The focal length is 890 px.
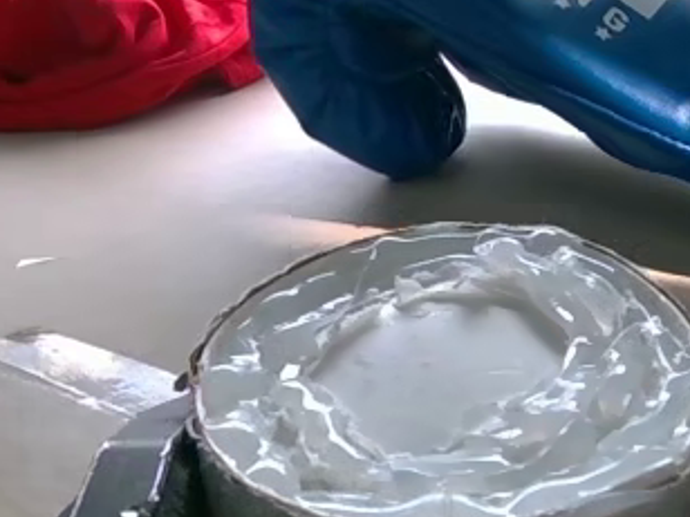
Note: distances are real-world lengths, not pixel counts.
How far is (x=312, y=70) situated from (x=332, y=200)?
5.1 cm

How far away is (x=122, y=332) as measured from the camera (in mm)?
258

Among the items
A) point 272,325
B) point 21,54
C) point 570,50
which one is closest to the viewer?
point 272,325

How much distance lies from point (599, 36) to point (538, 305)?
0.214m

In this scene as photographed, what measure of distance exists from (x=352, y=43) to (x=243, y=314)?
0.234 meters

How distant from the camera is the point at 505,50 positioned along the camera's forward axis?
28.7 centimetres

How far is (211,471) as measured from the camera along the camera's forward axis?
0.077 metres

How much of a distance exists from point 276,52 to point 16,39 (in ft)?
0.587

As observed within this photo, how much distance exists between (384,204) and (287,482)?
0.267 meters

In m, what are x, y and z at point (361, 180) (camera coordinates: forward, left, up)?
(0.359, -0.007, 0.031)

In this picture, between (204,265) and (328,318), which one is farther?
(204,265)

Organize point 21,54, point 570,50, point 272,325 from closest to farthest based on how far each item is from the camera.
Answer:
point 272,325, point 570,50, point 21,54

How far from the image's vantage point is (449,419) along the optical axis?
0.080 m

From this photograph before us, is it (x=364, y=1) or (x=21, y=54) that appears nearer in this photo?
(x=364, y=1)

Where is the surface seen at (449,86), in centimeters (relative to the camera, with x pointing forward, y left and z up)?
(34.3, -4.0, 6.6)

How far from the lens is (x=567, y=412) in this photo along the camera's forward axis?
7.8cm

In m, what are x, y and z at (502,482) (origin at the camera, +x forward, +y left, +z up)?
(0.070, -0.013, -0.018)

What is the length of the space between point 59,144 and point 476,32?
214 millimetres

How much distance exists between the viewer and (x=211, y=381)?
8.7 cm

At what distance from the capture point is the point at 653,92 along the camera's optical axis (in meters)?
0.281

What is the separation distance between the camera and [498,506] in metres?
0.067

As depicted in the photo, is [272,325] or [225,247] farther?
[225,247]

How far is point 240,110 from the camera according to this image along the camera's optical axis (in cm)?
44.7
